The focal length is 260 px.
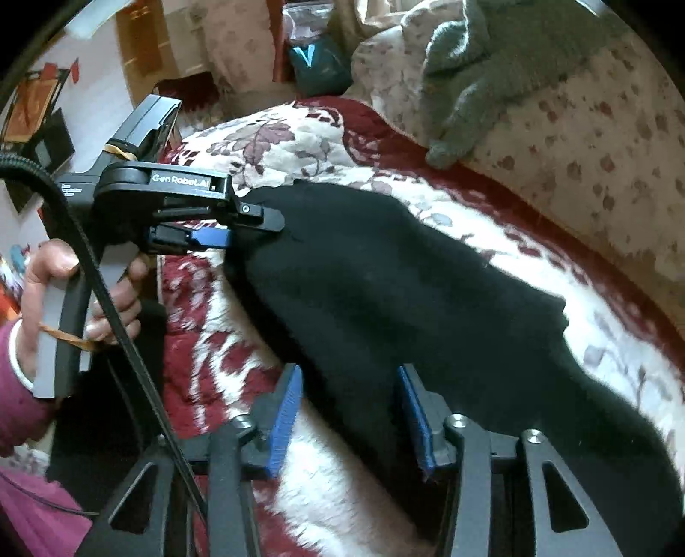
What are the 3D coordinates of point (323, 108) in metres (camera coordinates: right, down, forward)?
(-0.046, -0.445, 0.487)

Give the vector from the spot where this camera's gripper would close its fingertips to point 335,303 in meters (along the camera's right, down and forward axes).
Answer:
(-0.005, -0.036, 0.017)

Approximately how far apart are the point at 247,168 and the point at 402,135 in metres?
0.316

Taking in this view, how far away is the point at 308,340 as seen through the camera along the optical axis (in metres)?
0.136

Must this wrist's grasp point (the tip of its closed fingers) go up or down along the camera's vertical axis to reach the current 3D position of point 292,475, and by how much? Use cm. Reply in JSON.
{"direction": "down", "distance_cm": 5.0}

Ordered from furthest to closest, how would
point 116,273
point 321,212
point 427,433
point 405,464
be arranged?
point 321,212, point 116,273, point 405,464, point 427,433

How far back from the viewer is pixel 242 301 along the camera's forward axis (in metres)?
0.200

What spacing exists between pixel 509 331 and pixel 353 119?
1.777 ft

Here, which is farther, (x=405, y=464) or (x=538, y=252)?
(x=538, y=252)

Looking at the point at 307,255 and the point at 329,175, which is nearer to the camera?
the point at 307,255

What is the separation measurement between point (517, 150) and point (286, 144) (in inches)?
15.92

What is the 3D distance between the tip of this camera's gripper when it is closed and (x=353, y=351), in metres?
0.013

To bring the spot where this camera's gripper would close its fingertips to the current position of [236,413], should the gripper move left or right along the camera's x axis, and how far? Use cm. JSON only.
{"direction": "left", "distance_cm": 6.5}

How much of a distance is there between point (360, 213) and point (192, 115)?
141.4cm

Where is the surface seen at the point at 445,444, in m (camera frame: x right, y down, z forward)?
(0.031, 0.043, 0.068)

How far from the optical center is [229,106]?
1.043 meters

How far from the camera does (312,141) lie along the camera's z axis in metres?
0.438

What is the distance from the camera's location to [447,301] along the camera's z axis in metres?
0.136

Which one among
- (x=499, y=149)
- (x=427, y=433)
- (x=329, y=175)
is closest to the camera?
(x=427, y=433)

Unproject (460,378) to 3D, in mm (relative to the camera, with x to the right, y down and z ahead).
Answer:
(56, 36, 114)

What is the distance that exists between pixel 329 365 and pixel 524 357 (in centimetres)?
9.9

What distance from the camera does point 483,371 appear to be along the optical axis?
0.370ft

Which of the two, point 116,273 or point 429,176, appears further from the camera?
point 429,176

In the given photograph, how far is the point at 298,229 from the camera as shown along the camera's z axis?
0.195 meters

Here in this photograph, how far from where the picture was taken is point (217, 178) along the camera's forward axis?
0.419 ft

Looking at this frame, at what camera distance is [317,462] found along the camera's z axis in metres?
0.114
